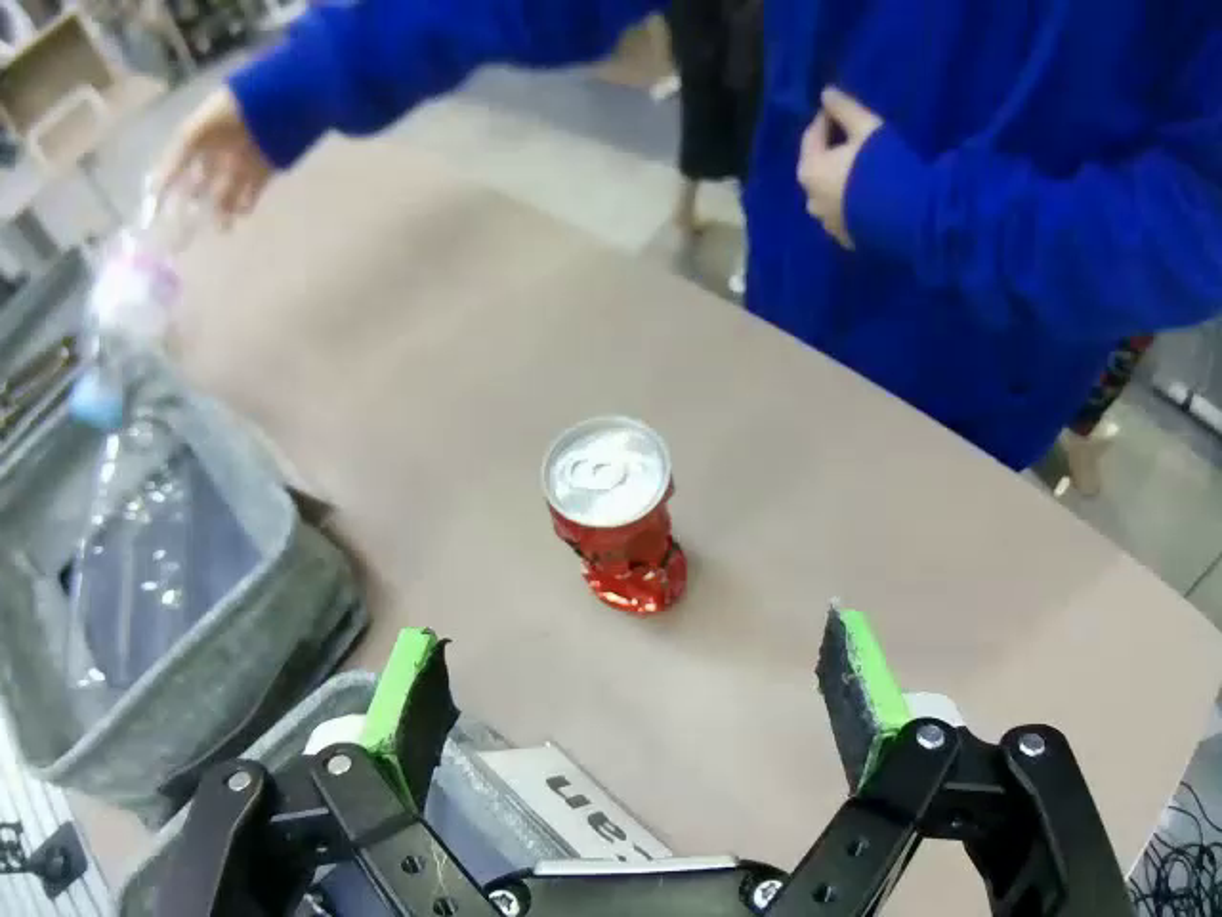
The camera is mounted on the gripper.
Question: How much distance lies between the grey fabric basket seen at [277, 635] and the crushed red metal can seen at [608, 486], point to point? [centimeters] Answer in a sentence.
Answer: The grey fabric basket seen at [277, 635] and the crushed red metal can seen at [608, 486] sit about 19.5cm from each other.

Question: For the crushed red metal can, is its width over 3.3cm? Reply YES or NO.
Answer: YES

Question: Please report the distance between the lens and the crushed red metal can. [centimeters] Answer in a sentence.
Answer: The z-distance from the camera to the crushed red metal can is 27.8cm.

